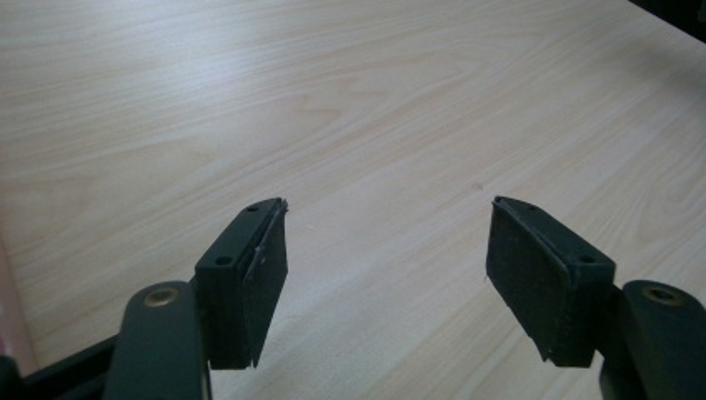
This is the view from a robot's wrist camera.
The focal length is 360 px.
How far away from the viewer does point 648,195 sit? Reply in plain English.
I'd say 23.8 centimeters.
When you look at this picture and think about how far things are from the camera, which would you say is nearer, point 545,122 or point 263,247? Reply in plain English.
Going with point 263,247.
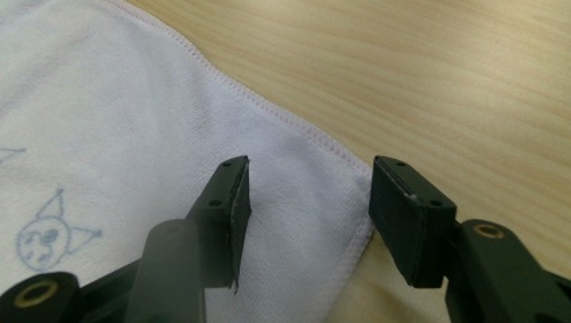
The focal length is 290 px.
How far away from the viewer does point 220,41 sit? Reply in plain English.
I'd say 15.5 centimeters.
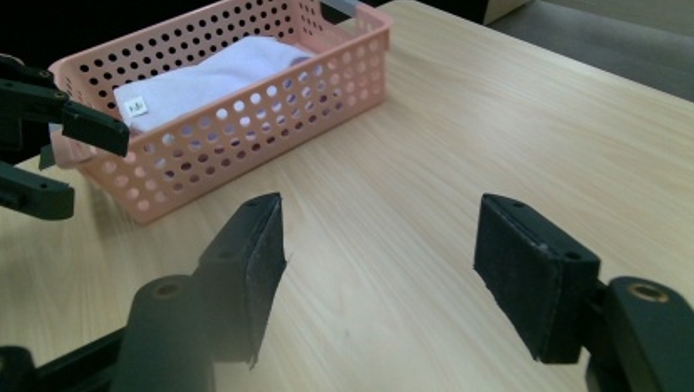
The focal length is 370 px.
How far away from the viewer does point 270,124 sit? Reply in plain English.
I'd say 32.6 centimeters.
